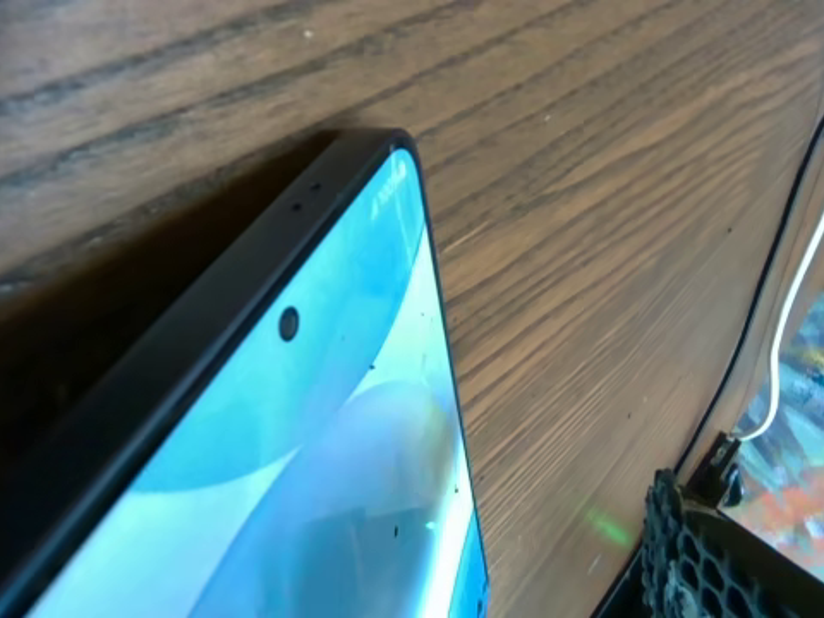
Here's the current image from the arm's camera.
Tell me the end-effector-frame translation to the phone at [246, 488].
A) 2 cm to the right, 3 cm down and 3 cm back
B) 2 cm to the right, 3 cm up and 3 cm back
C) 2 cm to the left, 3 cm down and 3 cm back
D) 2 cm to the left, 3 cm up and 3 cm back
D)
